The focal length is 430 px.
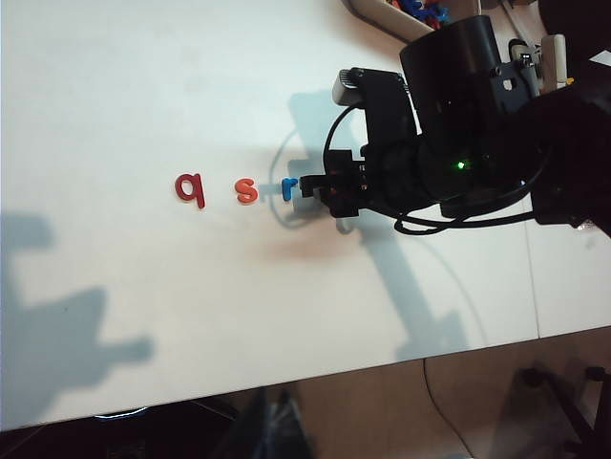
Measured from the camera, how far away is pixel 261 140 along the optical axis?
0.440 m

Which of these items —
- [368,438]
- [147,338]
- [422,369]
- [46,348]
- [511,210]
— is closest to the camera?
[46,348]

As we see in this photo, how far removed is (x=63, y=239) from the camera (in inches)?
13.60

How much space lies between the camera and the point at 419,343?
497 millimetres

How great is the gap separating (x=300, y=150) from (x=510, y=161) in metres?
0.251

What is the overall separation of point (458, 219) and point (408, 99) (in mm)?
125

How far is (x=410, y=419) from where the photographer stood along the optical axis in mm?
1345

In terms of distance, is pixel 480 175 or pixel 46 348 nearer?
pixel 480 175

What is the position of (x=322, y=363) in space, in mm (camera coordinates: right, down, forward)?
(9, 133, 435)

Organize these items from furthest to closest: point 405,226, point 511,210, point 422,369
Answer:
point 422,369, point 511,210, point 405,226

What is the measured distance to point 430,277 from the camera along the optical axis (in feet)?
1.708

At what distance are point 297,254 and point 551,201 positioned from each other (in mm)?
252

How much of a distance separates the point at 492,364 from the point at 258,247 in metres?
1.383

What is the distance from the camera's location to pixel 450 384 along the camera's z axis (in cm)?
143.5

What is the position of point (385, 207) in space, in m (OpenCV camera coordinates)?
(0.061, -0.019, 0.369)

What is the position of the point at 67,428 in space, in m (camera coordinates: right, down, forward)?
(-0.540, 0.434, 0.953)

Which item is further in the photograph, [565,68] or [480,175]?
[565,68]

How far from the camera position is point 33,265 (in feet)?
1.095

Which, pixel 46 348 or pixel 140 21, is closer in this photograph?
pixel 46 348

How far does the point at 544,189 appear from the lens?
0.792 feet

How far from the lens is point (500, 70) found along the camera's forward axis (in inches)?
10.39

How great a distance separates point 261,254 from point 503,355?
56.09 inches

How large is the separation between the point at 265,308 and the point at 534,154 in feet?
0.888
